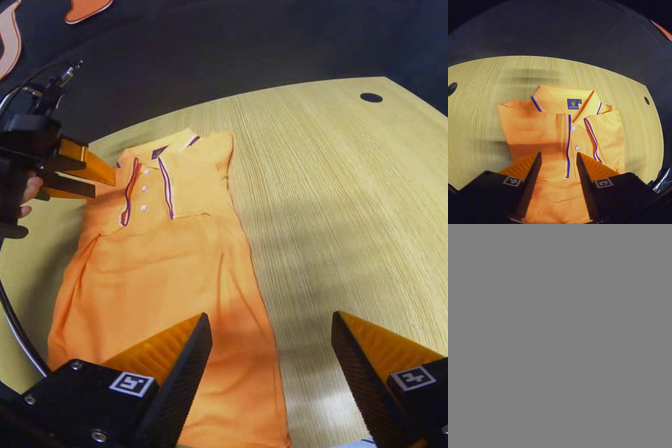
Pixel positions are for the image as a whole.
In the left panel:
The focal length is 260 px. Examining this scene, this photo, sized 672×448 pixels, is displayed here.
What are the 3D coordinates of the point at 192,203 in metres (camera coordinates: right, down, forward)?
(-0.043, -0.031, 0.344)

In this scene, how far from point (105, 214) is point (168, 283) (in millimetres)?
187

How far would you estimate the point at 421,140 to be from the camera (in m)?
0.314

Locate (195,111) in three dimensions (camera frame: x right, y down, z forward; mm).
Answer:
(-78, -306, 551)

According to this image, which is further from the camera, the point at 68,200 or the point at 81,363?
the point at 68,200

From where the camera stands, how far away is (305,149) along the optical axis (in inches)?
14.51

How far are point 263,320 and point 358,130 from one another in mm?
381

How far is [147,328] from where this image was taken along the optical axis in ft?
0.832

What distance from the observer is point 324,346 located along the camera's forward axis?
0.654 ft

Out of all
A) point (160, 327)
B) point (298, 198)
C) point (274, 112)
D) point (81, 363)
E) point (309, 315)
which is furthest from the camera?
point (274, 112)

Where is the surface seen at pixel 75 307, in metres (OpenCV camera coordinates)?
(-0.215, 0.133, 0.292)

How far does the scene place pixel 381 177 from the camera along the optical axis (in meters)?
0.295

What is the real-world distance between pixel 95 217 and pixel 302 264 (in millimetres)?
329

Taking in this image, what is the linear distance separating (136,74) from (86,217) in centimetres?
37.6

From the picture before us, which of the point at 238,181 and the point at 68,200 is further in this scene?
the point at 68,200

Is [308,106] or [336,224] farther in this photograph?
[308,106]

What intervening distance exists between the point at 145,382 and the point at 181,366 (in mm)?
25

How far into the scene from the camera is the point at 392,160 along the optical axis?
30.7 centimetres

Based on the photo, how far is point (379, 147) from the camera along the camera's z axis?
0.331m

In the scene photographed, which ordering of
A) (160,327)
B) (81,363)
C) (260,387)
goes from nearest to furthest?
1. (81,363)
2. (260,387)
3. (160,327)

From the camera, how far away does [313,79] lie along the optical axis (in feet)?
1.687

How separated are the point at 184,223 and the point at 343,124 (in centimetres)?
34.0

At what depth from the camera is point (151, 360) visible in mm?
97
